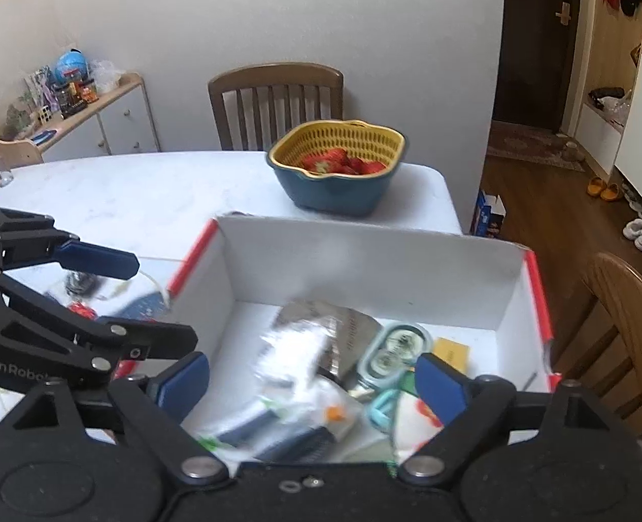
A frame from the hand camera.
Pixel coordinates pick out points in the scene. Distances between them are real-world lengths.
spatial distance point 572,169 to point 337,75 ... 206.4 cm.
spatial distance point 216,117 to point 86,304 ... 98.7 cm.
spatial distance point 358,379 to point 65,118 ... 125.5 cm.
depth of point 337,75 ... 107.8 cm.
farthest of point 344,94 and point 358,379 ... Point 344,94.
